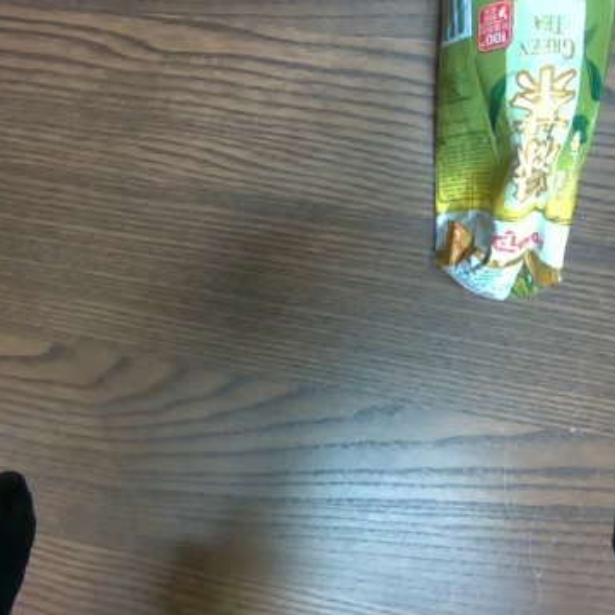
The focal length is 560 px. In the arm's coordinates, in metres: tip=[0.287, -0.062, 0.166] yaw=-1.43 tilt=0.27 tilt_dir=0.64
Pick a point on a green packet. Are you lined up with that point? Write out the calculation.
Green packet: pixel (527, 48)
Spot straight below the gripper: (361, 301)
Gap right in the picture ≈ 0.056 m
Gap up in the picture ≈ 0.100 m
Picture right, in the arm's axes = (cos(yaw), sin(yaw)) = (cos(-1.43), sin(-1.43)) = (0.140, -0.990)
Picture up, in the arm's axes = (-sin(yaw), cos(yaw)) = (0.990, 0.140)
Move = gap right × picture right + gap up × picture up = 0.056 × (0.140, -0.990) + 0.100 × (0.990, 0.140) = (0.107, -0.041) m
Goal = tip + move = (0.287, -0.062) + (0.107, -0.041) = (0.394, -0.103) m
Distance to move = √(0.107² + (-0.041)²) = 0.115 m
Lined up (within 0.02 m)? 0.115 ≥ 0.02, so no
